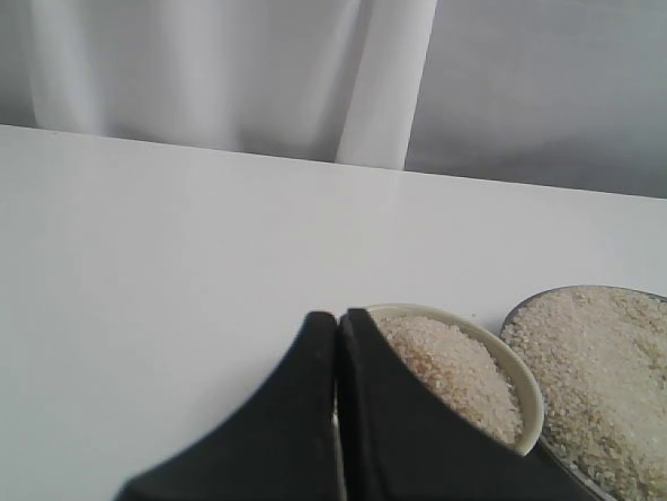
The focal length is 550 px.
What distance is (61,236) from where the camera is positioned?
1.573 ft

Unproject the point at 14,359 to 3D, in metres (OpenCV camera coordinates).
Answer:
(-0.203, 0.069, 0.359)

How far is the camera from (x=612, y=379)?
34.7cm

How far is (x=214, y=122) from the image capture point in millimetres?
680

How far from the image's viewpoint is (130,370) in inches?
14.17

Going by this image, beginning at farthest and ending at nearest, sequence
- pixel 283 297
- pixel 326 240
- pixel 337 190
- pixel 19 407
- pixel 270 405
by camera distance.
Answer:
pixel 337 190 → pixel 326 240 → pixel 283 297 → pixel 19 407 → pixel 270 405

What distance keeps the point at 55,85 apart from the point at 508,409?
602 millimetres

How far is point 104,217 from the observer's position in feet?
1.69

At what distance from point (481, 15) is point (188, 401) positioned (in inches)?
20.13

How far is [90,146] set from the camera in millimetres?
644

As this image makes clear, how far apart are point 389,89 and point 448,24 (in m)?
0.10

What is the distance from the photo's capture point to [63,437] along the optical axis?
31.6 centimetres

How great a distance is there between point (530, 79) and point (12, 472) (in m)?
0.63

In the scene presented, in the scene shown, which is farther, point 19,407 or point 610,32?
point 610,32

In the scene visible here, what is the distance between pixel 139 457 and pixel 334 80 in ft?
1.55

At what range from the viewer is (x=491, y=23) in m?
0.62

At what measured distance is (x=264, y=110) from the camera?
2.219ft

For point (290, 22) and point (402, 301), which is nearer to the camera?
point (402, 301)

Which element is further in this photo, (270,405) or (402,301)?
(402,301)

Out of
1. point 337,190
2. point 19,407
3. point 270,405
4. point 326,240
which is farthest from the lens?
point 337,190

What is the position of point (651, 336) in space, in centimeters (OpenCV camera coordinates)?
(21.9, 5.9, 38.9)

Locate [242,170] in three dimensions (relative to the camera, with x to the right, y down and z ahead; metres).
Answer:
(-0.105, -0.092, 0.636)

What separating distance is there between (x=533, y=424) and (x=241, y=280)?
0.25 m
